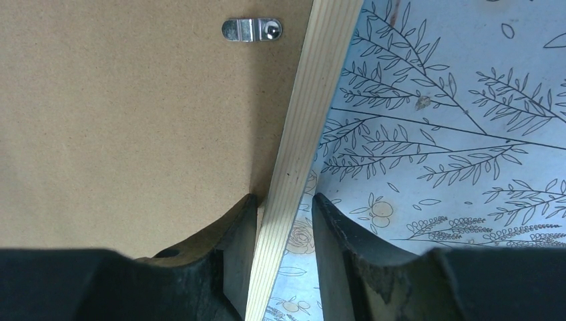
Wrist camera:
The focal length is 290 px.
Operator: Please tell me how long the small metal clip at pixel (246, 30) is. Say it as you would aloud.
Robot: Two centimetres
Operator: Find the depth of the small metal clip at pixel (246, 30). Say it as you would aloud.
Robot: Eleven centimetres
